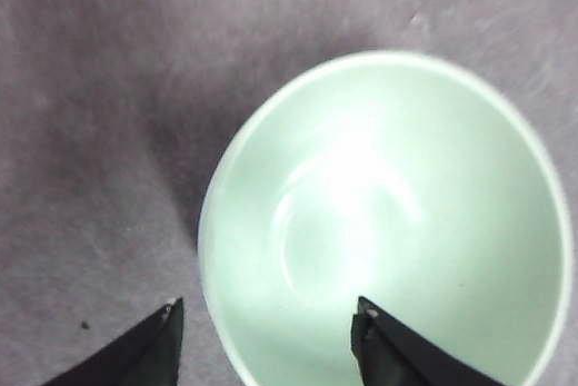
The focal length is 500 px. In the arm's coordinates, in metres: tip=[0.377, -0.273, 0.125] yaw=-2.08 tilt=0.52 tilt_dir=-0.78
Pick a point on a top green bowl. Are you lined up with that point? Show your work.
Top green bowl: at (386, 179)
Spot straight below the gripper: (241, 304)
Error right in the image ≈ 0.075 m
Error up in the image ≈ 0.060 m
Image right, in the arm's axes = (cos(yaw), sin(yaw)) = (cos(-2.08), sin(-2.08)) = (-0.487, -0.873)
Image up, in the arm's axes = (-sin(yaw), cos(yaw)) = (0.873, -0.487)
Move = error right × image right + error up × image up = 0.075 × (-0.487, -0.873) + 0.060 × (0.873, -0.487) = (0.016, -0.095) m
Goal = tip + move = (0.377, -0.273) + (0.016, -0.095) = (0.393, -0.368) m
Distance to move = √(0.016² + (-0.095)²) = 0.096 m
Lined up (within 0.02 m)? 0.096 ≥ 0.02, so no
